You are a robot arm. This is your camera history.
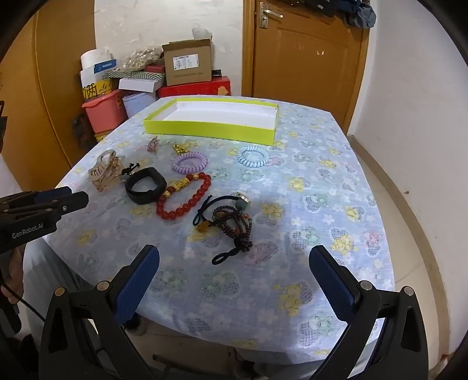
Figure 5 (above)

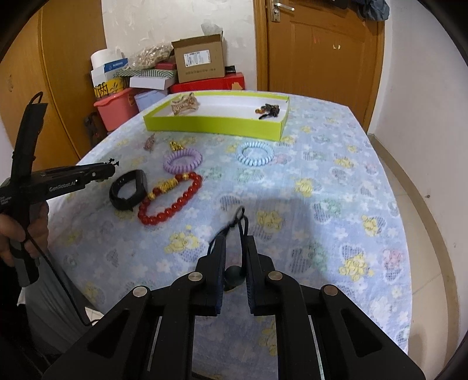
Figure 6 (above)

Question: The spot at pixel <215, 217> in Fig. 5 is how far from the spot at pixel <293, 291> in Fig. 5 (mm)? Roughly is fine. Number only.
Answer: 111

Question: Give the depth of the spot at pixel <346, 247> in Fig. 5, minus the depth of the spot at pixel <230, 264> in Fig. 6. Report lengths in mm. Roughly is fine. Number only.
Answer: 29

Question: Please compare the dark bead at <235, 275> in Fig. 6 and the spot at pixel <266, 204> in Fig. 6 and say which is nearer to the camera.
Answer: dark bead at <235, 275> in Fig. 6

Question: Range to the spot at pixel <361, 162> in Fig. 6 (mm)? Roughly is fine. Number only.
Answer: 221

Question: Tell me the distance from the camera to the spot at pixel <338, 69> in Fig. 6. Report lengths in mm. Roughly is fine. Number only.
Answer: 772

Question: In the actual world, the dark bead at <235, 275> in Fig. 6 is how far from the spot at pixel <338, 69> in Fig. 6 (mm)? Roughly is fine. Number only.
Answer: 1267

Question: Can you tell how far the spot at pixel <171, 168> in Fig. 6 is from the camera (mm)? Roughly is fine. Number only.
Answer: 225

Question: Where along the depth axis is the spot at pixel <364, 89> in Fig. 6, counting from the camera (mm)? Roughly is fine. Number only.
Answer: 838

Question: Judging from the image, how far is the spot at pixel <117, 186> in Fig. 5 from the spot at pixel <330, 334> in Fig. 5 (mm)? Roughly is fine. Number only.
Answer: 330

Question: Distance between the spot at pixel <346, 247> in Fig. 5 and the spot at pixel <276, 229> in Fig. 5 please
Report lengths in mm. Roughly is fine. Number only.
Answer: 87

